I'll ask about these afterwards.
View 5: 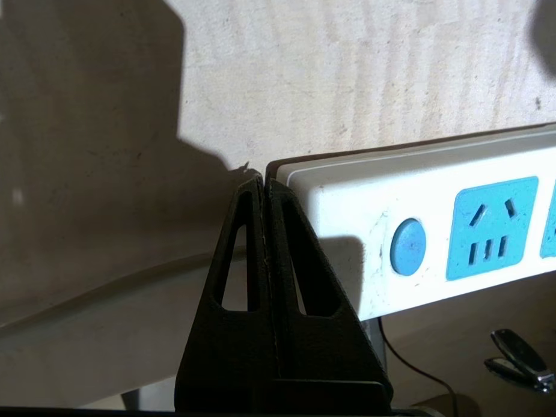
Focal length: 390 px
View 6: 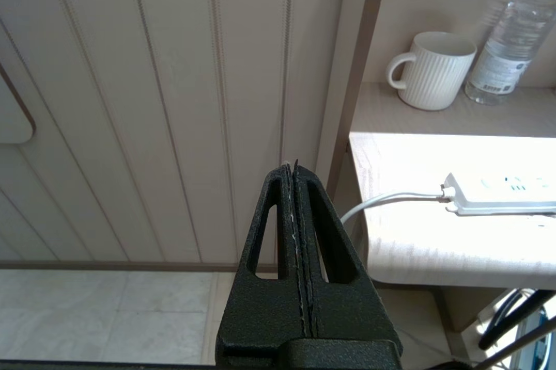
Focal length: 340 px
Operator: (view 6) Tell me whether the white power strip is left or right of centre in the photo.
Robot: right
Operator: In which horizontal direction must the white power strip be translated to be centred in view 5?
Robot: left
